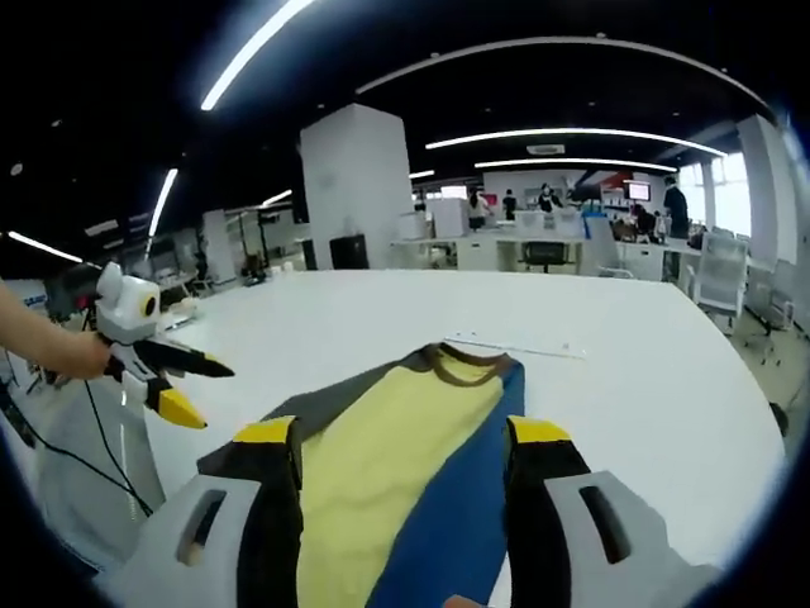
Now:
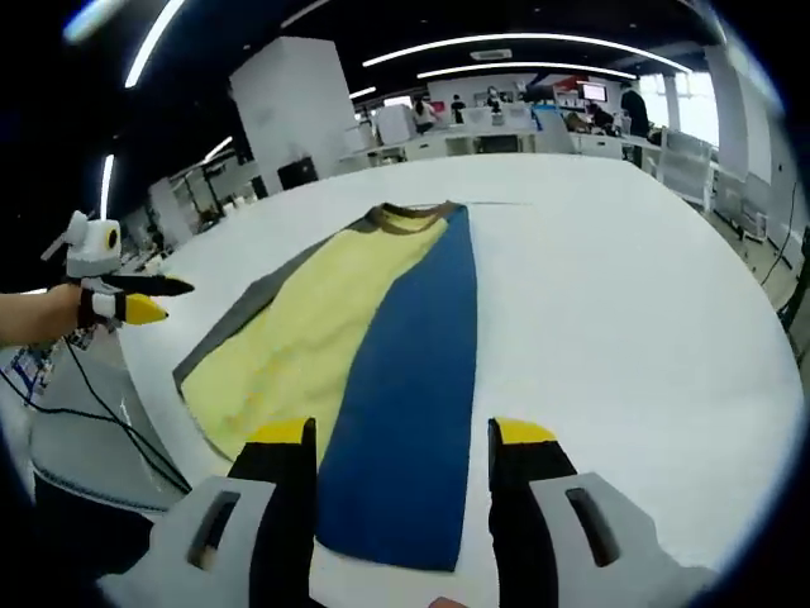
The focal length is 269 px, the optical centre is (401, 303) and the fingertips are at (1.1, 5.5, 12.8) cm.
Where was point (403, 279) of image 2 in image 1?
[456, 456]
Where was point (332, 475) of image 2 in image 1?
out of view
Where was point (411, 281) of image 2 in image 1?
[465, 458]
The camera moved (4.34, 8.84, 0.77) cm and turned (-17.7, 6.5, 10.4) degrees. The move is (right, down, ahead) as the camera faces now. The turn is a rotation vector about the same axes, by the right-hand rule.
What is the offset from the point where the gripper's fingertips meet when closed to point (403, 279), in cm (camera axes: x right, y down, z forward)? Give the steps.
Match in image 1: (456, 456)
Lens distortion: too large to triangulate
Depth by eye ≈ 27.2 cm
Right of the camera = (x − centre x) × depth ÷ focal length = (403 − 401) × 27.2 ÷ 269 = 0.2 cm
Down from the camera = (y − centre y) × depth ÷ focal length = (279 − 303) × 27.2 ÷ 269 = -2.4 cm
From the fingertips = (right, down, depth) − fingertips = (0.2, -2.4, 27.2) − (1.1, 5.5, 12.8) = (-0.9, -7.9, 14.4) cm
If I closed now, would that point be between the fingertips? no
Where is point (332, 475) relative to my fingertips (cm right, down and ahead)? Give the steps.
Match in image 1: out of view, so can't triangulate
Depth by eye ≈ 13.4 cm
Right of the camera ≈ -4.2 cm
Down from the camera ≈ 10.4 cm
From the fingertips = (right, down, depth) − fingertips = (-4.2, 10.4, 13.4) − (1.1, 5.5, 12.8) = (-5.3, 4.9, 0.6) cm
If I closed now, would that point be between the fingertips? no
